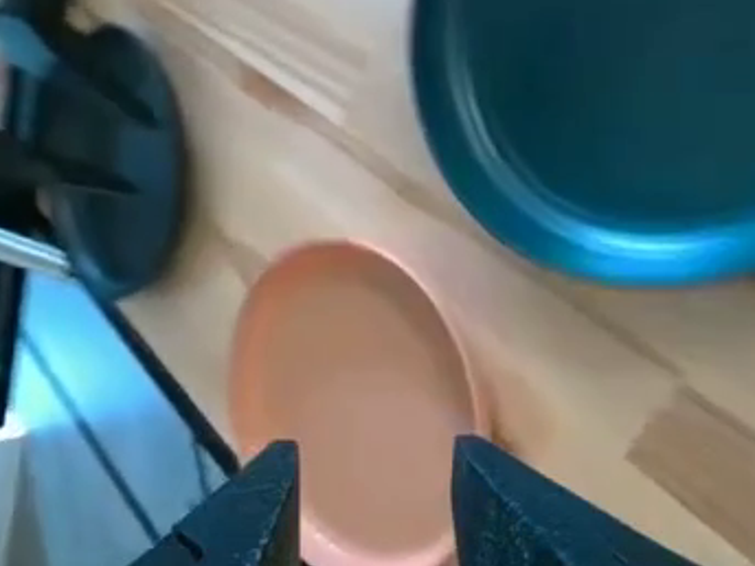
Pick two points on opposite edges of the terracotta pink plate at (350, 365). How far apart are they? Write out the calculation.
Real size: about 18.4 cm
Edges: (272, 267), (446, 559)
Size in pixels = sqrt((446 - 272)^2 + (559 - 267)^2) = 340 px
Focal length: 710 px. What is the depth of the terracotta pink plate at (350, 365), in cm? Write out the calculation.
Depth = focal length * real size / size in pixels = 710 * 18.4 / 340 = 38.4 cm
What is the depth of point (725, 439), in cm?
25.6
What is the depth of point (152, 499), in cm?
222.1
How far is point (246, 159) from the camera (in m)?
0.438
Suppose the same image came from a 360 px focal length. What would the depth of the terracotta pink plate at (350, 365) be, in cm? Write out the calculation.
Depth = focal length * real size / size in pixels = 360 * 18.4 / 340 = 19.5 cm
